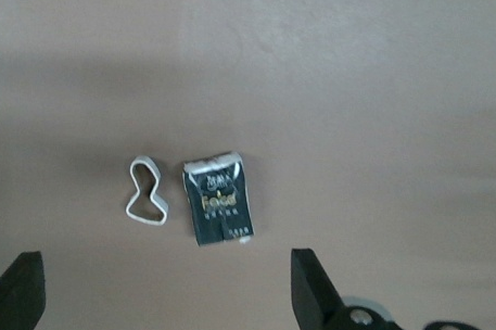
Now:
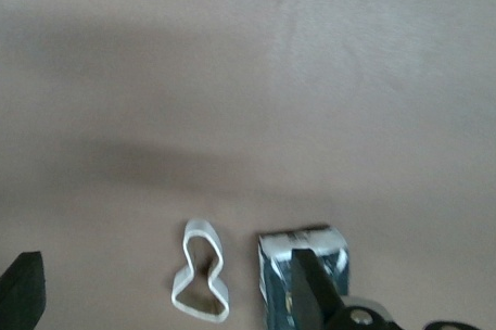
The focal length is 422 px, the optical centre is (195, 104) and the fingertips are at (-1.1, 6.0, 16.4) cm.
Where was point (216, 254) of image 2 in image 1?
[153, 176]
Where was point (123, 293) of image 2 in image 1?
[92, 212]
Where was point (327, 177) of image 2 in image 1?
[225, 116]
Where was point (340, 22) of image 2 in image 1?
[223, 9]
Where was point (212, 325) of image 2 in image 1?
[156, 227]
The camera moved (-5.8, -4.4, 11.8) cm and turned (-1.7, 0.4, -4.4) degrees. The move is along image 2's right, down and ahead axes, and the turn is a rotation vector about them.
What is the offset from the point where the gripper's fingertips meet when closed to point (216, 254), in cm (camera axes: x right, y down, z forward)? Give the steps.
In image 1: (153, 176)
Lens distortion: small
With the camera's turn undone = (153, 176) rotated by (1.7, -0.4, 4.4) degrees = (145, 160)
Disparity in y = 160 - 254 = -94 px
Pixels from centre = 160 - 104 = 56 px
Depth = (focal length × move down - pixels from centre × move ahead) / disparity = (422 × (-4.4) - 56 × 11.8) / (-94) = (-1856.8 - 660.8) / (-94) = -2517.6 / (-94) = 26.8 cm
Right of the camera = (x - centre x) × depth / focal length = (216 - 195) × 26.8 / 422 = 1.3 cm
Down from the camera = (y - centre y) × depth / focal length = (254 - 104) × 26.8 / 422 = 9.5 cm
Offset = (right, down, depth) - fingertips = (1.3, 9.5, 26.8) - (-1.1, 6.0, 16.4) = (2.4, 3.5, 10.4) cm
Would closing now pinch that exact spot? no
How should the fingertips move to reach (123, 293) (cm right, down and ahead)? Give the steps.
In image 1: (92, 212)
Lens distortion: small
With the camera's turn undone = (92, 212) rotated by (1.7, -0.4, 4.4) degrees = (82, 191)
Disparity in y = 191 - 293 = -102 px
Pixels from centre = 191 - 104 = 87 px
Depth = (focal length × move down - pixels from centre × move ahead) / disparity = (422 × (-4.4) - 87 × 11.8) / (-102) = (-1856.8 - 1026.6) / (-102) = -2883.4 / (-102) = 28.3 cm
Right of the camera = (x - centre x) × depth / focal length = (123 - 195) × 28.3 / 422 = -4.8 cm
Down from the camera = (y - centre y) × depth / focal length = (293 - 104) × 28.3 / 422 = 12.7 cm
Offset = (right, down, depth) - fingertips = (-4.8, 12.7, 28.3) - (-1.1, 6.0, 16.4) = (-3.7, 6.7, 11.9) cm
Would closing now pinch that exact spot? no
